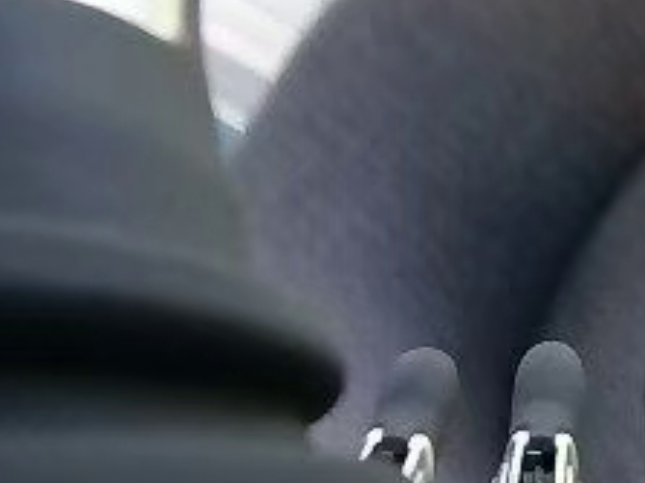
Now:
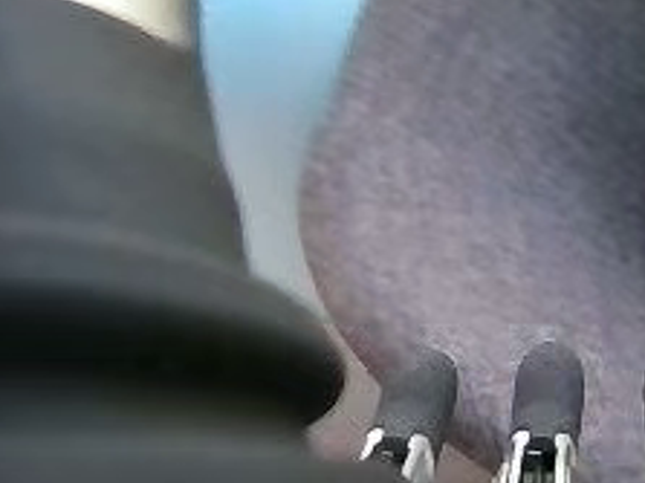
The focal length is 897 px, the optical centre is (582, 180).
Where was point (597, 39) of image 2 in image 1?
[429, 198]
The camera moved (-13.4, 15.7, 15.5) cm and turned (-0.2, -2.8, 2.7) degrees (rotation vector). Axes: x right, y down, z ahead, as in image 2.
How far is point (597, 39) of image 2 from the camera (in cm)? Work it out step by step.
In image 1: (429, 198)
Lens distortion: small
With the camera's turn undone = (429, 198) rotated by (0.2, 2.8, -2.7) degrees = (475, 201)
Shift in y = 201 - 39 = 162 px
Pixels from centre = 201 - 180 = 21 px
Depth = (focal length * move down - pixels from centre * move ahead) / shift = (897 * 15.7 - 21 * 15.5) / 162 = (14082.9 - 325.5) / 162 = 13757.4 / 162 = 84.9 cm
